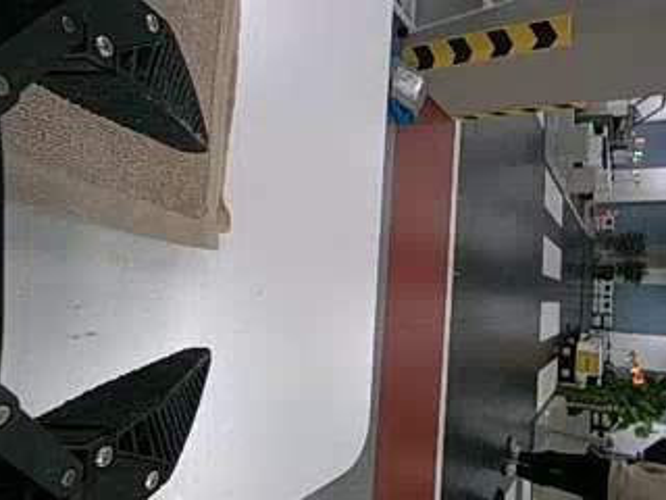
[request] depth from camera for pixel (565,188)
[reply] Pixel (565,188) sits about 7.30 meters away.
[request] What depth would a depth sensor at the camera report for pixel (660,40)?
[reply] Pixel (660,40) sits about 1.75 meters away.
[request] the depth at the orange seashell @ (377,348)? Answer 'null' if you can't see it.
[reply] null
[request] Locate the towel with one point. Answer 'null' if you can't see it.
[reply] (121,157)
